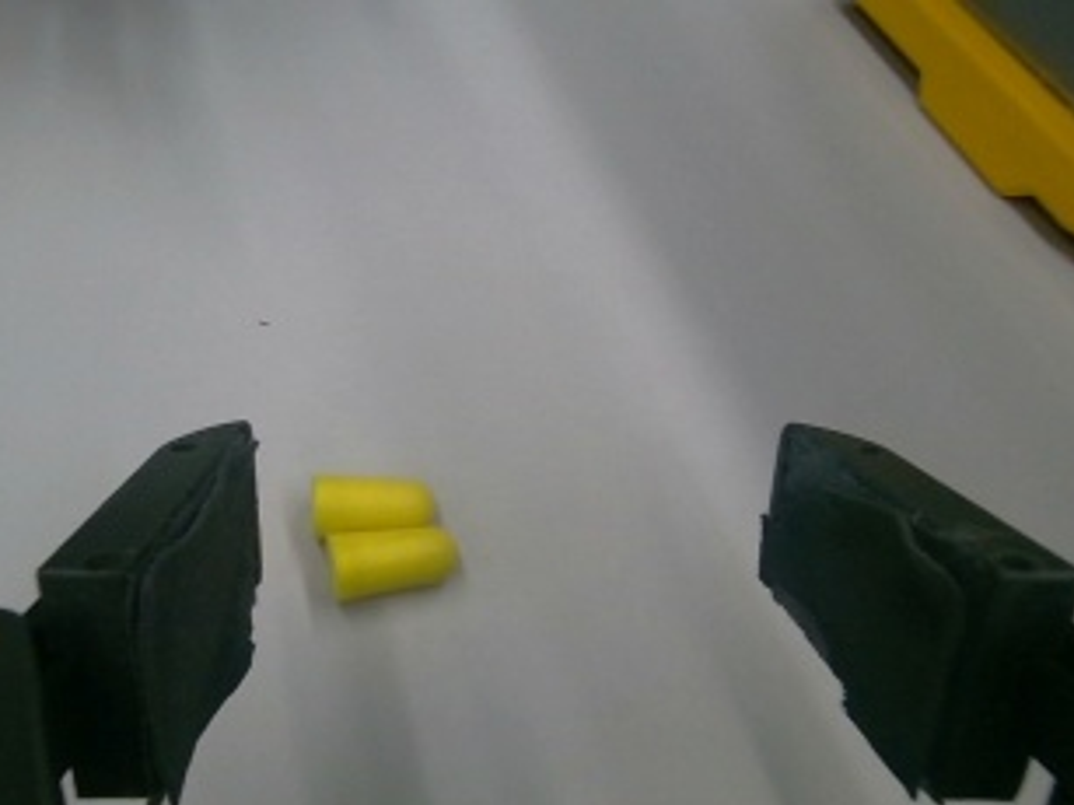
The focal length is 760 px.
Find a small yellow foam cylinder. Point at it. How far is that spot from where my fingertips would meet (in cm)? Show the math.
Where the fingertips would meet: pixel (506, 464), depth: about 11.2 cm
Small yellow foam cylinder: pixel (390, 561), depth: about 14.4 cm
Ahead = object depth - fingertip depth = 14.4 - 11.2 = 3.2 cm
Right of the fingertips: about -1.9 cm
Down from the fingertips: about 2.0 cm
Straight-line distance = sqrt(ahead^2 + right^2 + down^2) = sqrt(3.2^2 + (-1.9)^2 + 2.0^2) = 4.2 cm
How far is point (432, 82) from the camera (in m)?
0.243
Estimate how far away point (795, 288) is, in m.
0.212
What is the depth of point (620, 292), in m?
0.202
